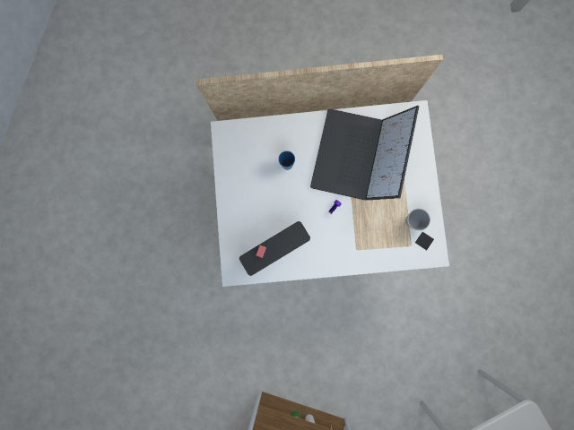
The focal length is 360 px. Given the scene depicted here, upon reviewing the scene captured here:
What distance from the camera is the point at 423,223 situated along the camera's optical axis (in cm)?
144.9

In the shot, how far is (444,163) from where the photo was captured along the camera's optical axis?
2.207 metres

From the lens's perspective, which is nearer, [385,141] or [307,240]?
[307,240]

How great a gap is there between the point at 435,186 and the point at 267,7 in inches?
65.22

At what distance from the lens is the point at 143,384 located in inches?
84.07

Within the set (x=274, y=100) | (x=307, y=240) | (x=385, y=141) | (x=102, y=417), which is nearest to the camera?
(x=307, y=240)

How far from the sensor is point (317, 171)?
151.0cm

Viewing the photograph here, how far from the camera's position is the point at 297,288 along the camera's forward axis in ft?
7.092

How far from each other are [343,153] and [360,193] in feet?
0.596

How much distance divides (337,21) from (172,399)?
2533mm

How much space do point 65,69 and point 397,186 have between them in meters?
2.264

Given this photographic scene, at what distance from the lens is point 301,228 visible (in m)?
1.336

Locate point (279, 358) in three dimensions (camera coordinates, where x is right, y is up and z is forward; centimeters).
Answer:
(-4.5, -84.3, 212.6)

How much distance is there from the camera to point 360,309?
7.016 ft

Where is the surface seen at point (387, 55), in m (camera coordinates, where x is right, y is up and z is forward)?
(0.635, 1.008, 2.285)

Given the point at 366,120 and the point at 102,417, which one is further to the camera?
the point at 102,417

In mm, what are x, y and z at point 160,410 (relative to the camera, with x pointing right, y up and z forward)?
(-735, -1144, 2118)

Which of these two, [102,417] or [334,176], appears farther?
[102,417]

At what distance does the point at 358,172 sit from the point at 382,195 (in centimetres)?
17.1

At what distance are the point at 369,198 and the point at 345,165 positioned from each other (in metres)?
0.170

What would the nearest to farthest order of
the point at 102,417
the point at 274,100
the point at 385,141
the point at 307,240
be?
the point at 307,240 → the point at 385,141 → the point at 274,100 → the point at 102,417

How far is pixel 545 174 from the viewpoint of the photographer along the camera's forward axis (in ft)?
7.157

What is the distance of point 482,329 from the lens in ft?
6.910
